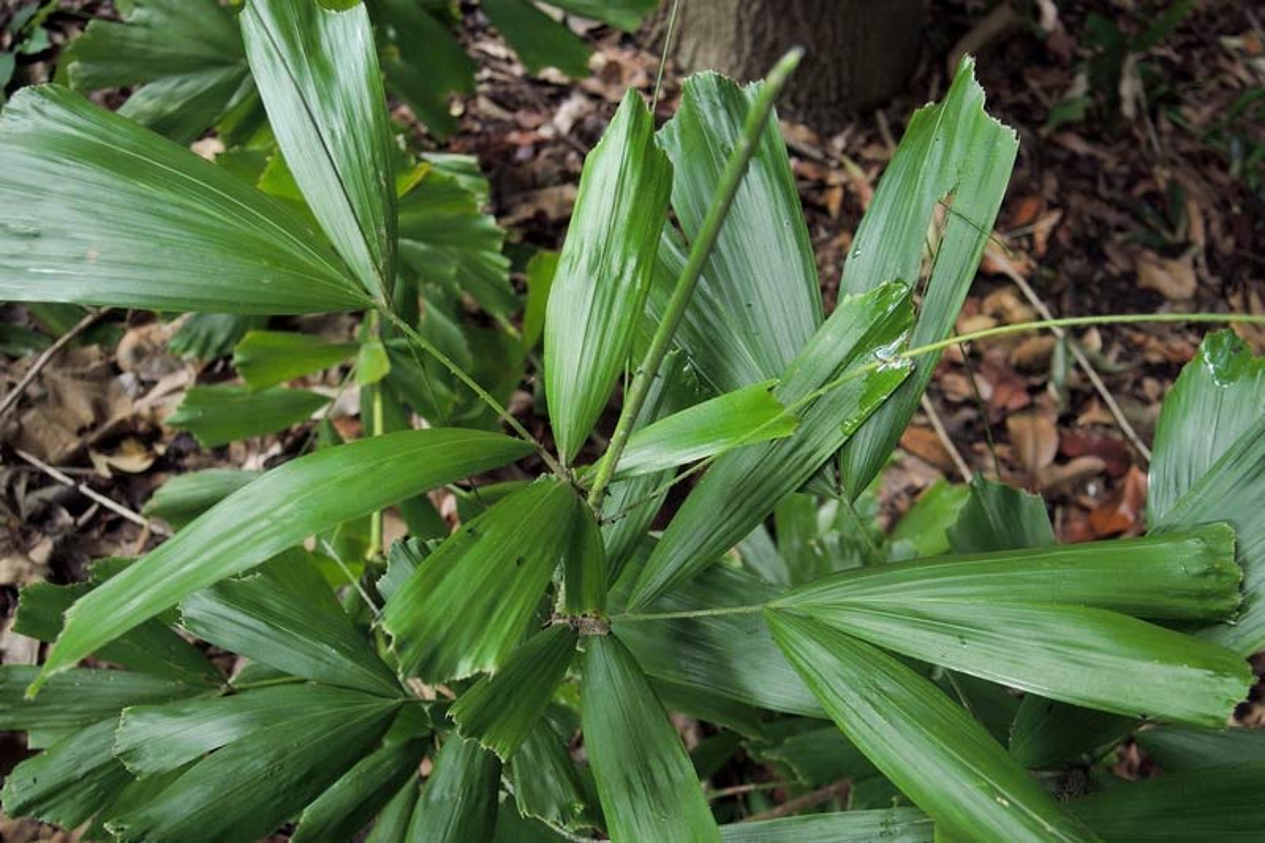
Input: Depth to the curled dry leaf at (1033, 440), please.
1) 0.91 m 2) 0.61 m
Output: 1)
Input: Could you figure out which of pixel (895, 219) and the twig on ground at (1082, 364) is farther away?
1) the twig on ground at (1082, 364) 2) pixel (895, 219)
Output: 1)
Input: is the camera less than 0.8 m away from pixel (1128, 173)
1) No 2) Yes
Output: 1)
